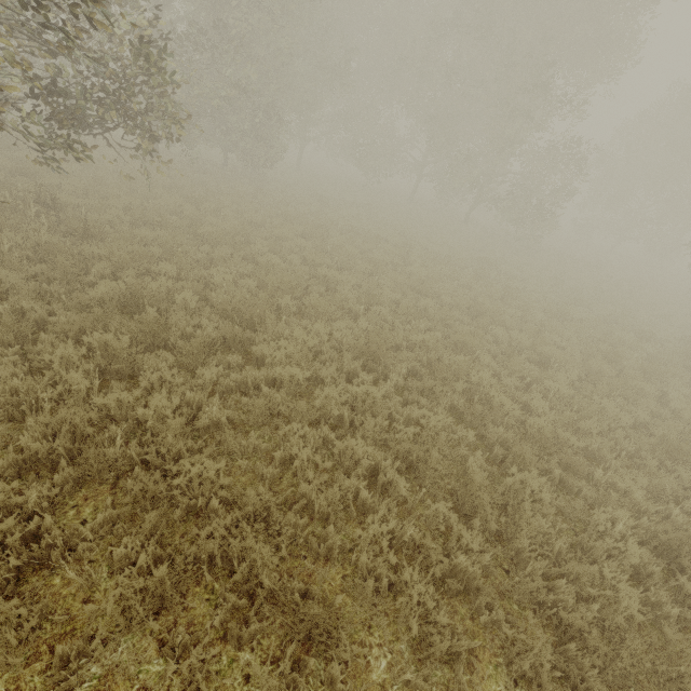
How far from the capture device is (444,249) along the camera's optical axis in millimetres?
15867

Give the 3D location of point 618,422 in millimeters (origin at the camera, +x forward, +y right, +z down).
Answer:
(7574, 5977, 1692)

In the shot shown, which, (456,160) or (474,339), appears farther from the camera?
(456,160)

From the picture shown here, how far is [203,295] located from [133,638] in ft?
20.5

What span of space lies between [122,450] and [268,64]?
20.1 meters

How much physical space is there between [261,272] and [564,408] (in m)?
7.60

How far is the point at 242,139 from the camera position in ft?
61.7

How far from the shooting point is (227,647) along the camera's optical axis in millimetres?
3027

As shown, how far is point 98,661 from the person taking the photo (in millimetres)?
2779

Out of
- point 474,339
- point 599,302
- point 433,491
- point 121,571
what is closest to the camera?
point 121,571

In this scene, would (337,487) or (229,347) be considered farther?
(229,347)

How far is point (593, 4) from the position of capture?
53.2 ft

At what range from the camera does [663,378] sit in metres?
9.19

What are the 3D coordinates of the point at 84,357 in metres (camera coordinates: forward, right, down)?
(5.60, -4.22, 0.20)

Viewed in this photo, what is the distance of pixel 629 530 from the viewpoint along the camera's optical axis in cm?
475

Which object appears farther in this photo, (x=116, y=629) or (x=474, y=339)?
(x=474, y=339)

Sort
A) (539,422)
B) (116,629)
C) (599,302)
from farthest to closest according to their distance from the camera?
1. (599,302)
2. (539,422)
3. (116,629)

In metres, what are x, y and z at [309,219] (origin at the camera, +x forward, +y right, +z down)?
(15.66, -1.64, -5.70)

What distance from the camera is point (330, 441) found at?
5.06 metres

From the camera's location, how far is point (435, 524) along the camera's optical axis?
4309mm

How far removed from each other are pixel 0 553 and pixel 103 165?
54.5ft

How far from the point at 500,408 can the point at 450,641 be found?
398cm
